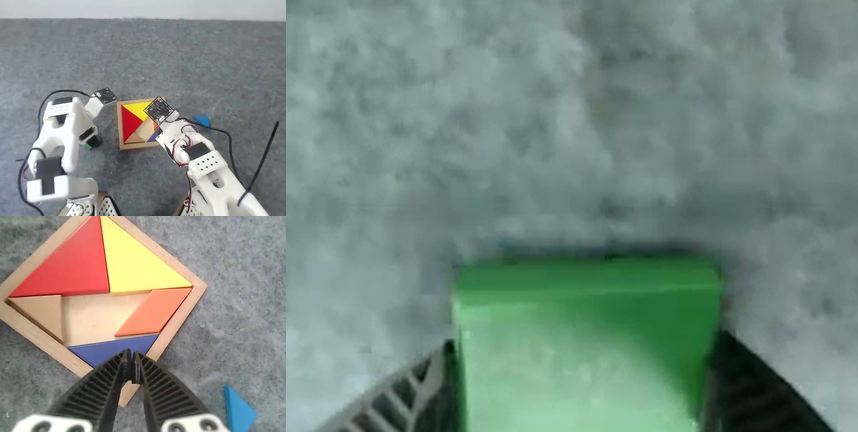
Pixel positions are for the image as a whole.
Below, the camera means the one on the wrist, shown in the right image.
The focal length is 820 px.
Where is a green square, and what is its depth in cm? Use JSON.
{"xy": [587, 373], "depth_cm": 11.5}
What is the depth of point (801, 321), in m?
0.124
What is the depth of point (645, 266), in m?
0.113
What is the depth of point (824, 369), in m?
0.128
